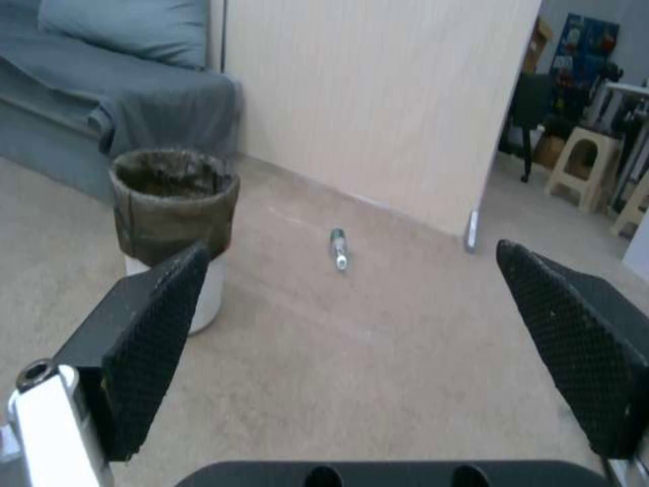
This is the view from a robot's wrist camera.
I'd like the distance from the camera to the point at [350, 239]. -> 125.6cm, roughly.
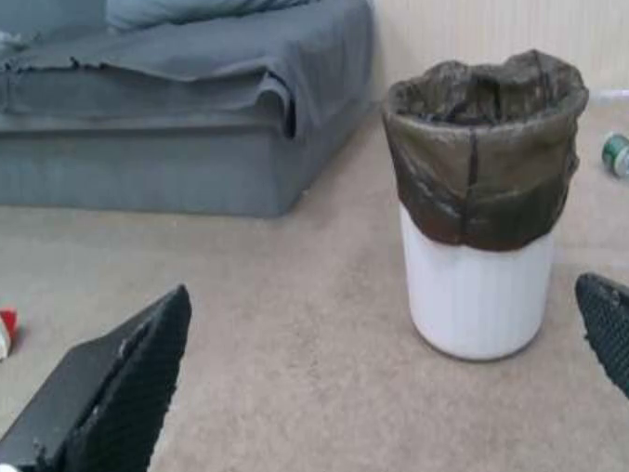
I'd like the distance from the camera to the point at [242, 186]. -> 108.8cm, roughly.
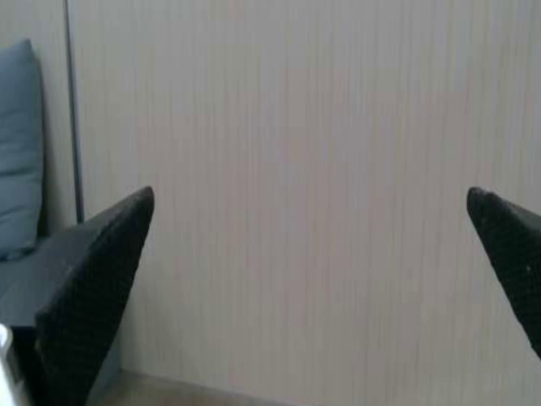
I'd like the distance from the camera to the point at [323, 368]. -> 83.4cm, roughly.
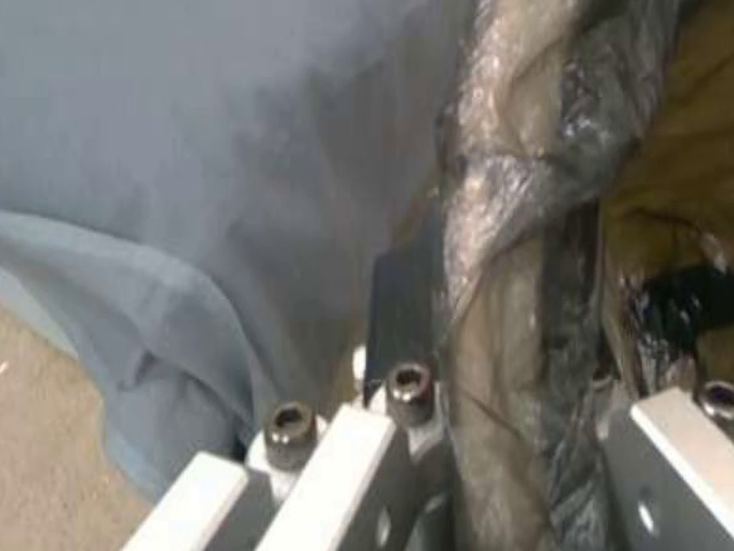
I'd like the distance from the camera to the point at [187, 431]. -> 27.2cm, roughly.
